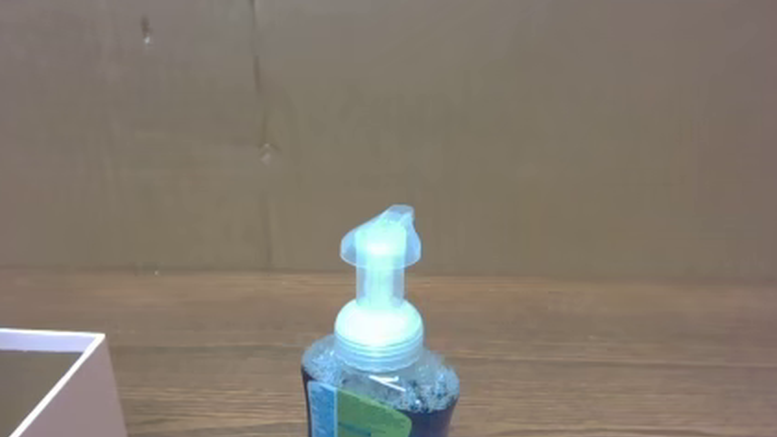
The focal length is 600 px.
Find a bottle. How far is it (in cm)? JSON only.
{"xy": [381, 384], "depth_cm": 27.6}
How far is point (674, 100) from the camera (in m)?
0.55
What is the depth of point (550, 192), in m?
0.59
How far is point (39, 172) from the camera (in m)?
0.60
